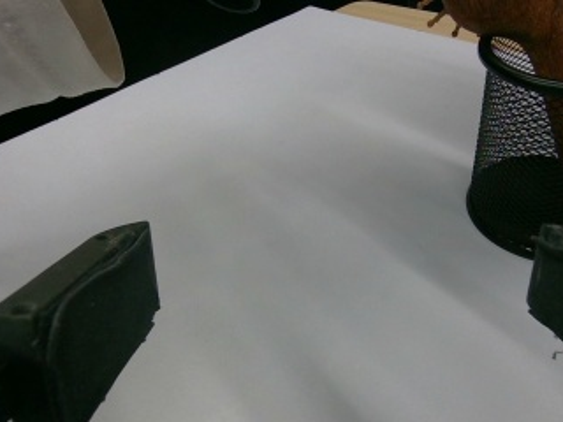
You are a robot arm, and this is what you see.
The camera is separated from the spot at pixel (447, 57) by 0.359 m.
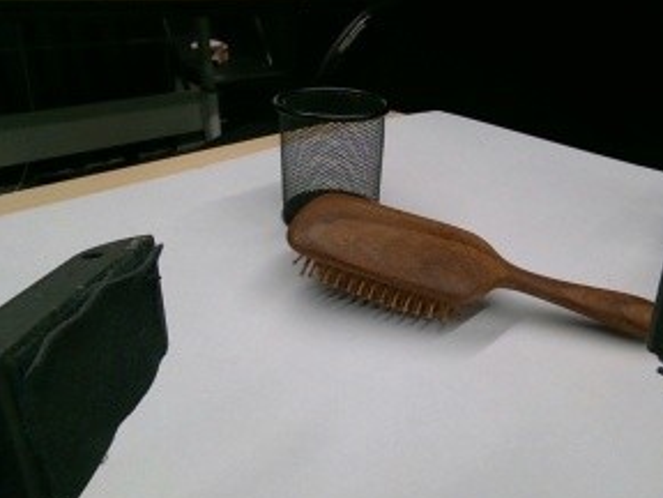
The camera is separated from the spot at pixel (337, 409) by 0.250 m.
